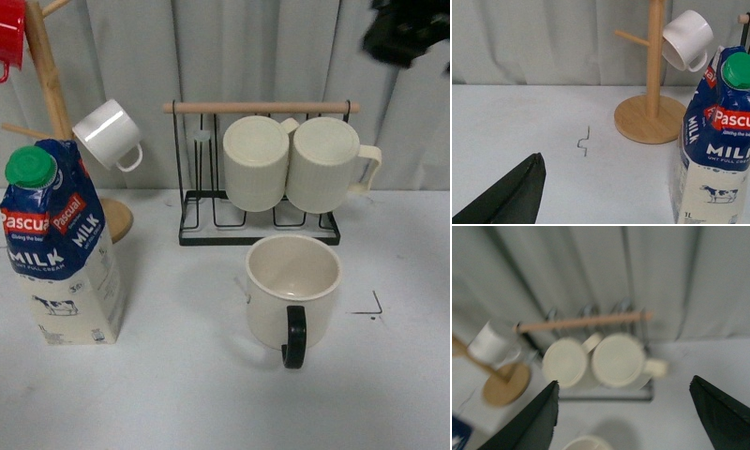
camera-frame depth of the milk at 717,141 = 27 centimetres.
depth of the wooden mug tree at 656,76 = 48 centimetres.
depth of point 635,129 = 50 centimetres.
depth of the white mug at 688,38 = 45 centimetres.
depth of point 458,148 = 51 centimetres.
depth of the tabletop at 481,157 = 49 centimetres.
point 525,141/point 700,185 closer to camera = Point 700,185.
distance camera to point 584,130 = 53 centimetres.
